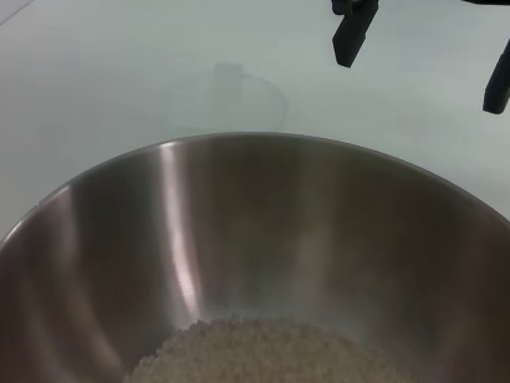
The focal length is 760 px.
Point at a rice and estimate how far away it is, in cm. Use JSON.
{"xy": [273, 368], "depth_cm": 35.4}
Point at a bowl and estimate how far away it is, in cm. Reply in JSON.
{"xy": [174, 231], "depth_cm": 36.8}
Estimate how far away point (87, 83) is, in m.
0.575
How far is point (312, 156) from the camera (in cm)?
36.5
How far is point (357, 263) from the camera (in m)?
0.365
